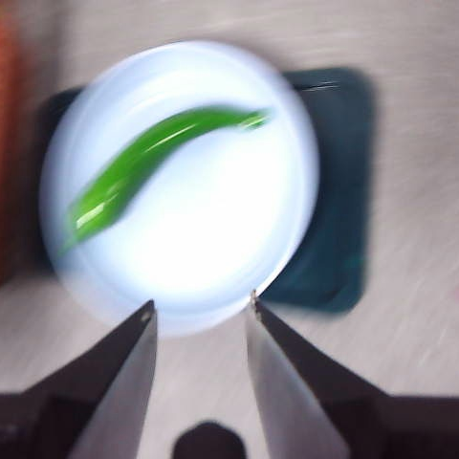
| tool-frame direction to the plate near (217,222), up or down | down |
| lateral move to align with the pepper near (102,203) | 7.3 cm left |
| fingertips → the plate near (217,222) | 18.4 cm |
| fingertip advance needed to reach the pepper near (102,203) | 19.6 cm |
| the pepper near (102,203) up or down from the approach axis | down |
